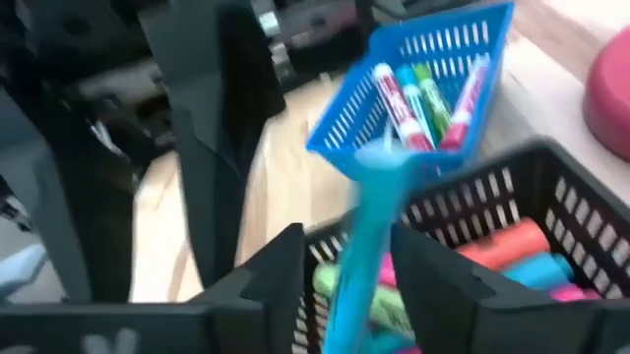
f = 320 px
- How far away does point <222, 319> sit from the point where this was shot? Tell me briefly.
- 1.5 inches, roughly.
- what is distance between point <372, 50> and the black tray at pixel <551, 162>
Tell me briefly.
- Straight line: 7.2 inches.
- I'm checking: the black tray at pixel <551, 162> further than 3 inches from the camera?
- Yes.
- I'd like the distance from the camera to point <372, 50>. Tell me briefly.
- 11.1 inches or so.
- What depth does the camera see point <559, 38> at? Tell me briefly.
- The camera is 10.2 inches from point <559, 38>.
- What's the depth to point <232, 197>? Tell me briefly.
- Point <232, 197> sits about 3.6 inches away.
